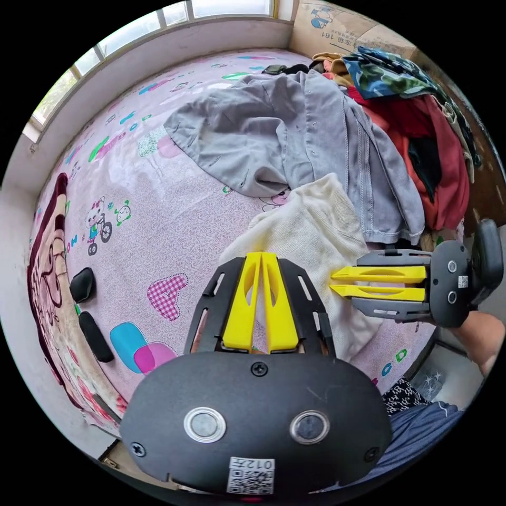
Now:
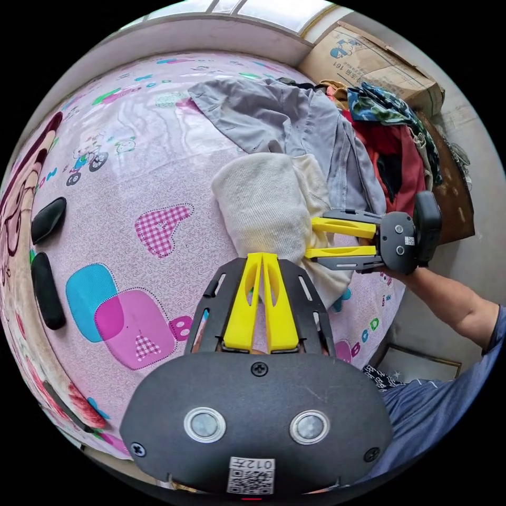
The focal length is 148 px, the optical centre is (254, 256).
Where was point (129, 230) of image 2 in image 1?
[144, 299]
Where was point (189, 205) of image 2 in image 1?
[183, 275]
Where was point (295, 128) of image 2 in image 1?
[295, 129]
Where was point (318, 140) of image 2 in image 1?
[327, 139]
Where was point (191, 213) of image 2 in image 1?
[186, 283]
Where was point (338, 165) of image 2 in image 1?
[358, 170]
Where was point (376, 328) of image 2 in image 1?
[403, 359]
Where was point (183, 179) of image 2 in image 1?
[174, 246]
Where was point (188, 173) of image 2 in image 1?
[177, 238]
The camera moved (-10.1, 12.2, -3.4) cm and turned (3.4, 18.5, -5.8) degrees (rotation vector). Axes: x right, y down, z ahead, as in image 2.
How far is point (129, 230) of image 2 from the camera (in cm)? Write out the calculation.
In image 1: (144, 299)
Lens distortion: too large to triangulate
Estimated depth ~ 20.1 cm
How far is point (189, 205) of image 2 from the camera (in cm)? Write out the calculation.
In image 1: (183, 275)
Lens distortion: too large to triangulate
Estimated depth ~ 24.0 cm
